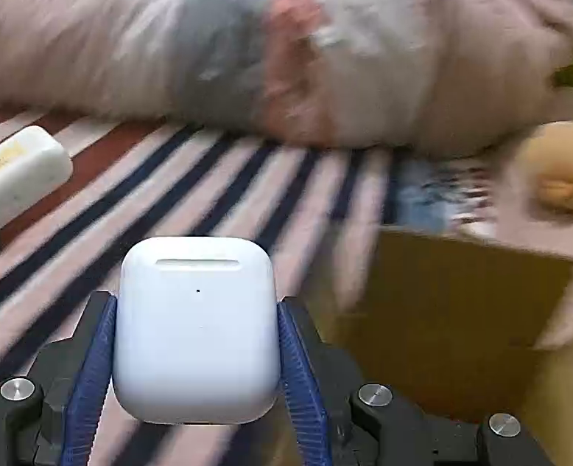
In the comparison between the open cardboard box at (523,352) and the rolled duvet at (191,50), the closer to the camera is the open cardboard box.
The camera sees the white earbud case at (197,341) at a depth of 10.6 centimetres.
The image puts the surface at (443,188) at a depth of 63.7 centimetres.
